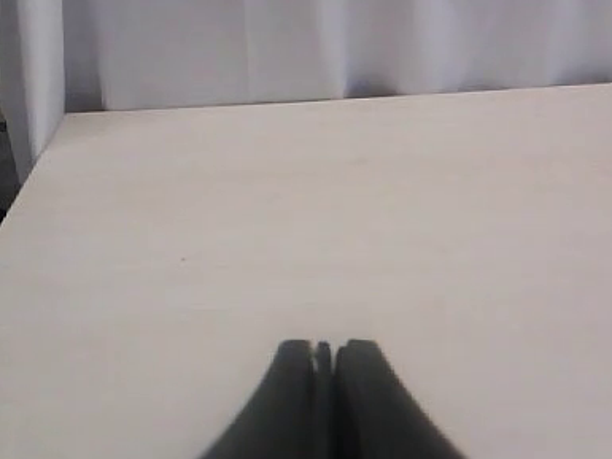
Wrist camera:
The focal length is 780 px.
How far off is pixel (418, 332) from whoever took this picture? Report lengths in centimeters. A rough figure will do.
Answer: Maybe 41 cm.
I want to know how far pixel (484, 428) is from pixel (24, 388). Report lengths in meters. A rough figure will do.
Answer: I'd say 0.23 m.
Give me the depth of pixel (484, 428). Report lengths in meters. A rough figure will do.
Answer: Estimated at 0.36 m.
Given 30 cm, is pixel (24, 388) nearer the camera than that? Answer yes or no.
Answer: No.
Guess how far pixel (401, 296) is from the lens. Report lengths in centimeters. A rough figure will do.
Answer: I'd estimate 44 cm.
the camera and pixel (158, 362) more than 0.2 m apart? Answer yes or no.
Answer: Yes.
